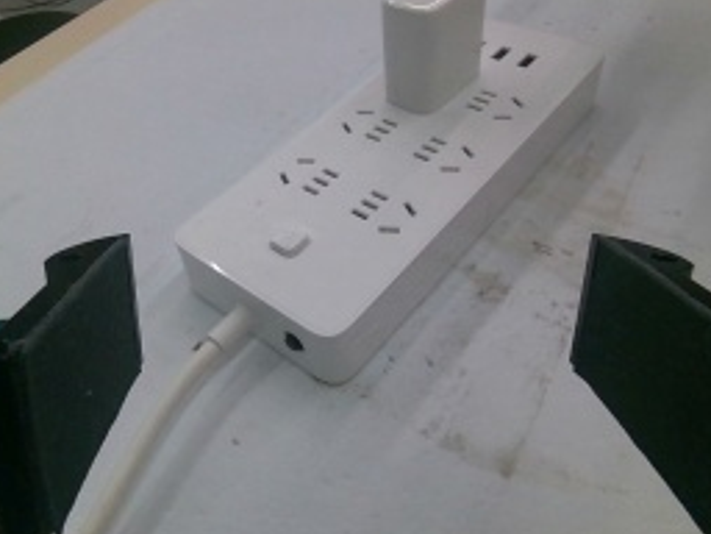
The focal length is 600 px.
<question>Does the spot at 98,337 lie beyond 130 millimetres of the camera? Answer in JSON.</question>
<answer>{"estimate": false}</answer>
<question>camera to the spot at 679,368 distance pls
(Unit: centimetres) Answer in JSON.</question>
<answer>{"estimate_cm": 8.5}</answer>
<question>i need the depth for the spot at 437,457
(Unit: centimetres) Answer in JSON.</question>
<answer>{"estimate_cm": 19.5}</answer>
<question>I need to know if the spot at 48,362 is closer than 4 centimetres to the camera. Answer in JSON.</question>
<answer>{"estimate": false}</answer>
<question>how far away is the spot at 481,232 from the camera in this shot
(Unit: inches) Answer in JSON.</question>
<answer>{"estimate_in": 10.2}</answer>
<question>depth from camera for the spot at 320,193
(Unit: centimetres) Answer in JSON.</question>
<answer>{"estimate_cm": 24.4}</answer>
